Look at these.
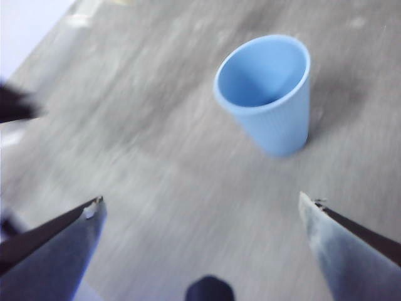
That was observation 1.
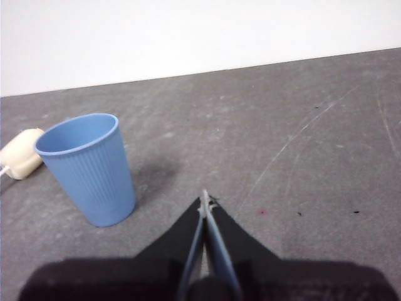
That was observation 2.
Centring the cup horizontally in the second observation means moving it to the right.
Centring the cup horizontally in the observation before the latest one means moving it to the left.
